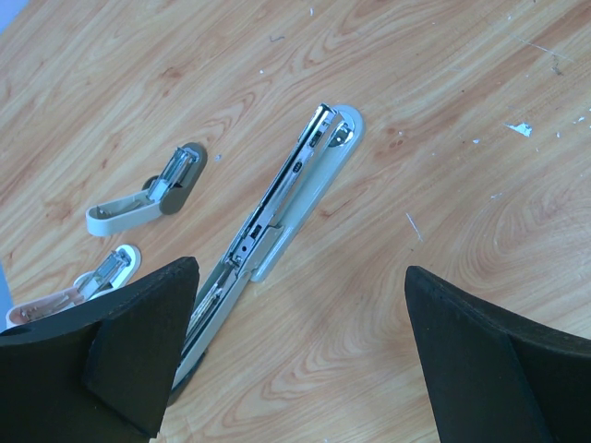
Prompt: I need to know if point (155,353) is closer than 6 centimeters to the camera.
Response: No.

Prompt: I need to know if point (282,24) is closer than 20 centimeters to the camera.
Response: No.

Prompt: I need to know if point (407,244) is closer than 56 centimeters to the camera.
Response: Yes.

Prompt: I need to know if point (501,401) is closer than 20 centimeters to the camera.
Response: Yes.

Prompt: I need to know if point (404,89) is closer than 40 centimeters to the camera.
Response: Yes.

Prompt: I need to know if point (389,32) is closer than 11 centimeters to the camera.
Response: No.

